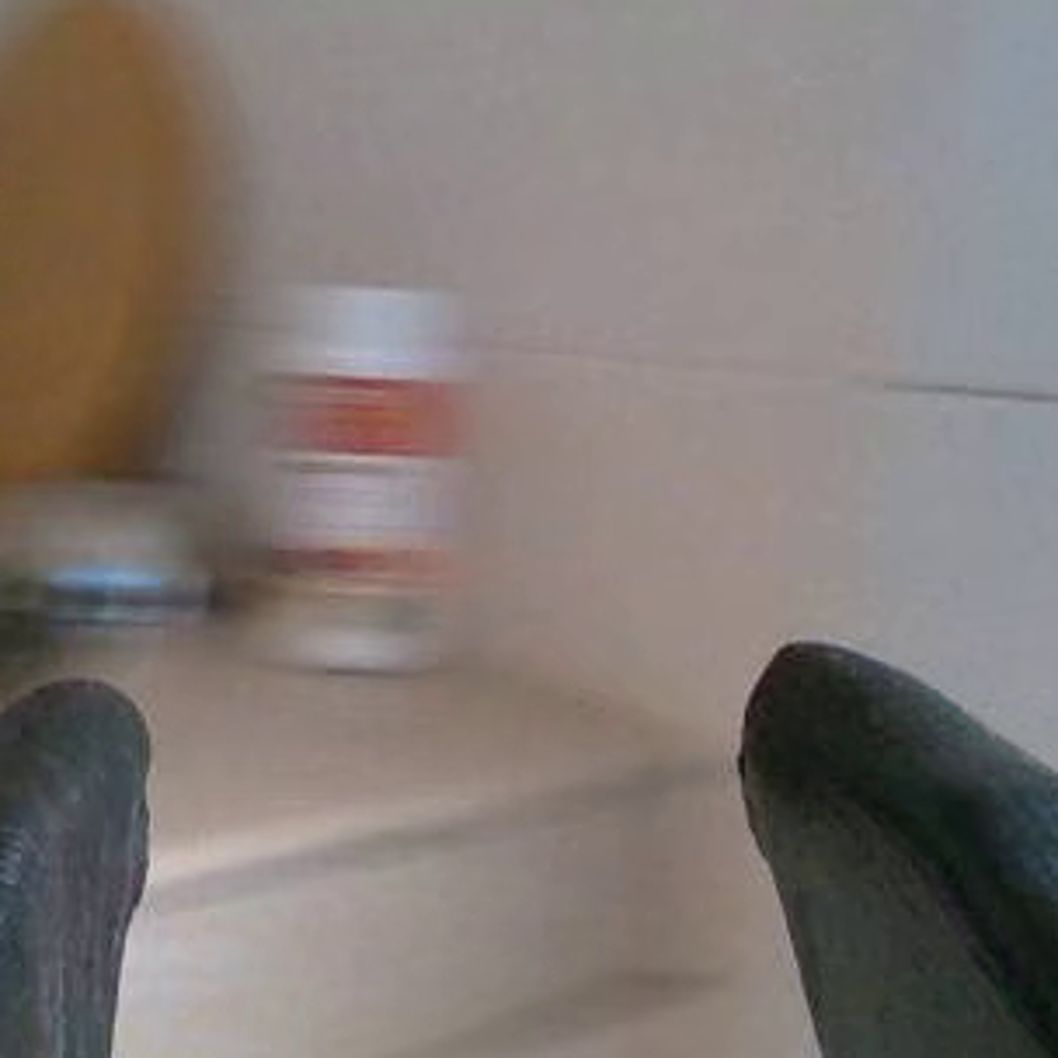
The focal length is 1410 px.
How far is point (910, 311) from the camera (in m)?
0.409
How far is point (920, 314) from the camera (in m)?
0.407
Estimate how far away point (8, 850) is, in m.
0.070
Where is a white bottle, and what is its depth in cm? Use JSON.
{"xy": [363, 363], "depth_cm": 49.3}
